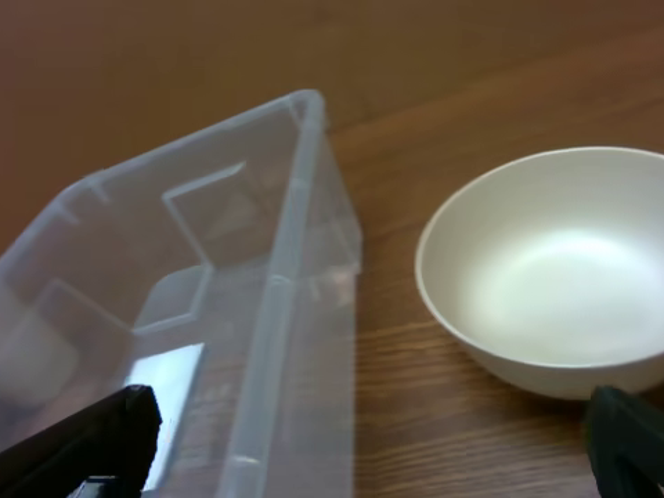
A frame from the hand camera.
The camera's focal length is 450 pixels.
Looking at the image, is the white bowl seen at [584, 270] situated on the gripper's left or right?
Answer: Should be right.
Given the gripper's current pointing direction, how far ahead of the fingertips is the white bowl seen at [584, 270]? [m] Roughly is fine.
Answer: That'd be 0.20 m.
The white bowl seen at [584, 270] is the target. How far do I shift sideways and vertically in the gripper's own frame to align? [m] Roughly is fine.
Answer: Move the gripper 0.15 m right and 0.07 m down.
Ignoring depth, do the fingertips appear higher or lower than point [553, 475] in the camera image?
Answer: The fingertips are higher in the camera image.
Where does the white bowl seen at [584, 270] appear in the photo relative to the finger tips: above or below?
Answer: The white bowl seen at [584, 270] appears above the finger tips in the photo.
